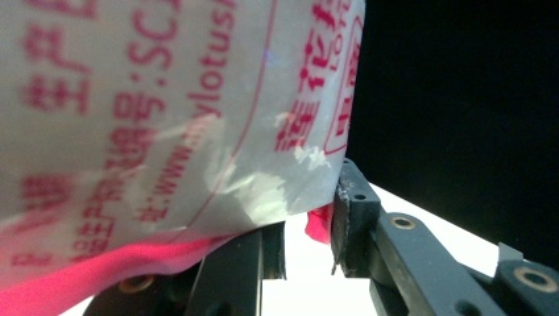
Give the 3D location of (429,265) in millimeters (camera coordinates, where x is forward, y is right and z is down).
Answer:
(60, 31, 22)

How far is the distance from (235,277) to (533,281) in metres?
0.060

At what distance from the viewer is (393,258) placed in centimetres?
6.6

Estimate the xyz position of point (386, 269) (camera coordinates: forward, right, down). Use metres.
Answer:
(0.072, 0.027, 0.028)

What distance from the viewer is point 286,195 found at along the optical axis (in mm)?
71

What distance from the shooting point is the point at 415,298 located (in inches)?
2.17

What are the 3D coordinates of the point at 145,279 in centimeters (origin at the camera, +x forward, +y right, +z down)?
(5.8, -2.8, 2.5)

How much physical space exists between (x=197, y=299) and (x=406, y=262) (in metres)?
0.043

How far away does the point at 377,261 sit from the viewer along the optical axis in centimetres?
7.6

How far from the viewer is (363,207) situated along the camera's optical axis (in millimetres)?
77

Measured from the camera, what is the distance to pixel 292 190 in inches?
2.80

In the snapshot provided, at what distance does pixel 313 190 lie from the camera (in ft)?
0.248

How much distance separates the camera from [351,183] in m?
0.085

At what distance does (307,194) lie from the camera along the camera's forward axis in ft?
0.246
